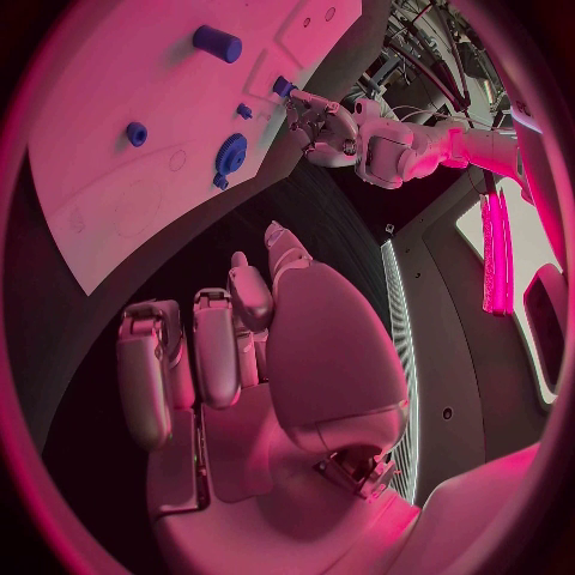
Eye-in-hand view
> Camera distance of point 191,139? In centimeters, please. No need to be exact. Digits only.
14
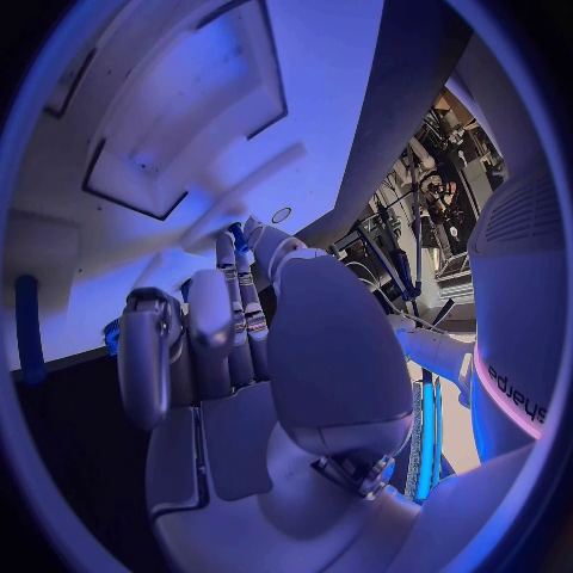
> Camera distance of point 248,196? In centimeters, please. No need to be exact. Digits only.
11
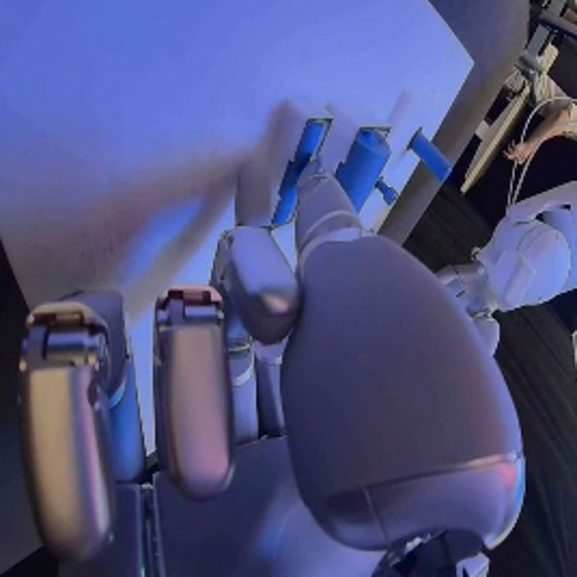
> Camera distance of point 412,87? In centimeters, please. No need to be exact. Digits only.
18
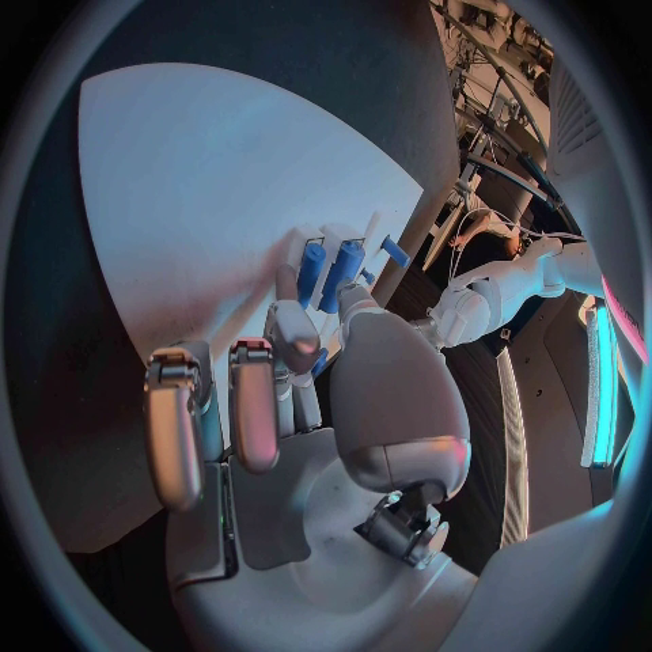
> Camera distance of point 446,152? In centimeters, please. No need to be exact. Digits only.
24
